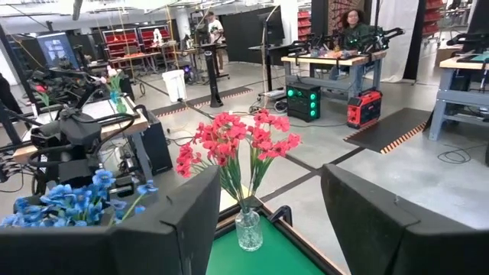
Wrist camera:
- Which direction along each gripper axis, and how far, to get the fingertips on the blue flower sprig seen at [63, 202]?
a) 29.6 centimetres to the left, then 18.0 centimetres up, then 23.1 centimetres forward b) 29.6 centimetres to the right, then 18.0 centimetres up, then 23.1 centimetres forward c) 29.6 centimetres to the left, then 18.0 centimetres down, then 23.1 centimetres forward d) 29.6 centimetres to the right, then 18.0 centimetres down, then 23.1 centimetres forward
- c) 29.6 centimetres to the left, then 18.0 centimetres down, then 23.1 centimetres forward
